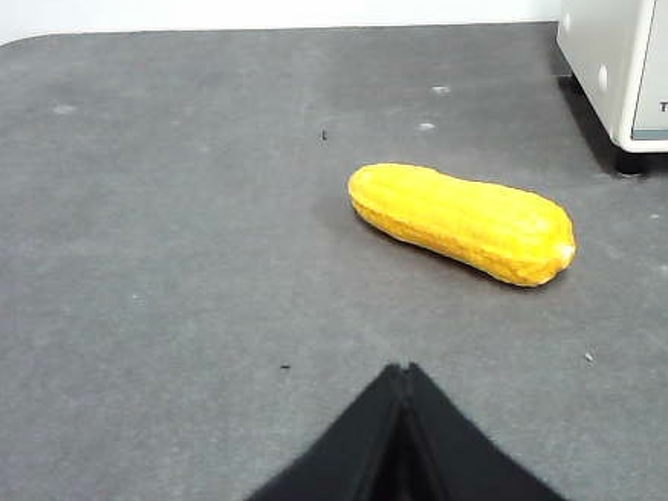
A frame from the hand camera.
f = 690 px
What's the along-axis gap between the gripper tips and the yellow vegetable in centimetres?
20.4 centimetres
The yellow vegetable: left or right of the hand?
right
